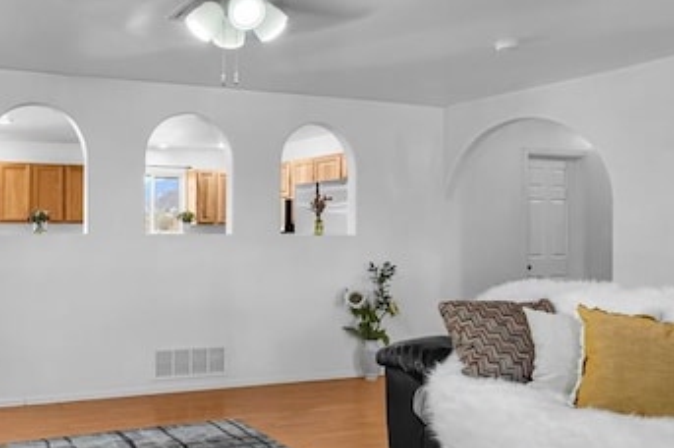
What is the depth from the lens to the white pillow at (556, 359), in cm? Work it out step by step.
Opposite edges: (557, 312), (564, 399)
Physical size across the line of sight ≈ 37.2 cm
Size in pixels = √((564 − 557)² + (399 − 312)²) = 87 px
Focal length ≈ 730 px
Distance from the camera = focal length × physical size / size in pixels = 730 × 37.2 / 87 = 312.1 cm
